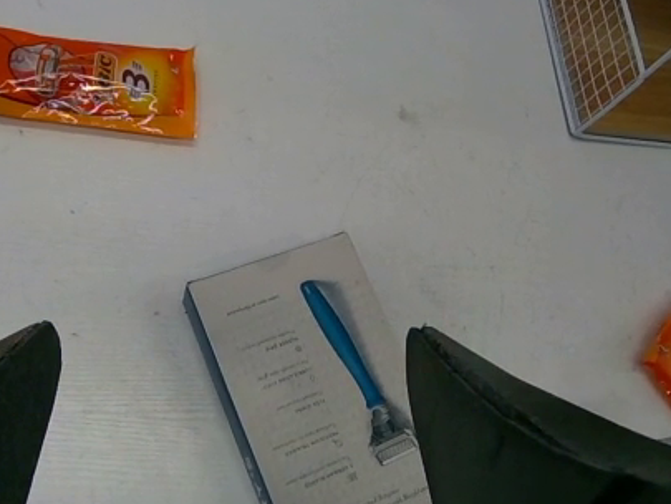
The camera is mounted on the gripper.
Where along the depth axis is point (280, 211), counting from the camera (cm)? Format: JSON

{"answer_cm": 45.7}

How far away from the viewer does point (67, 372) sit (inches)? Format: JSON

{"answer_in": 14.7}

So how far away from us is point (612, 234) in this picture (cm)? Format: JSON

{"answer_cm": 53.7}

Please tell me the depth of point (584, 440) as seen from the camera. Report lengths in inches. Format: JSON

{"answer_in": 3.4}

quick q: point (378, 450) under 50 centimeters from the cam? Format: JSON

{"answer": true}

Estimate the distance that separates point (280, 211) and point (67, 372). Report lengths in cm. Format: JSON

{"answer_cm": 17.9}

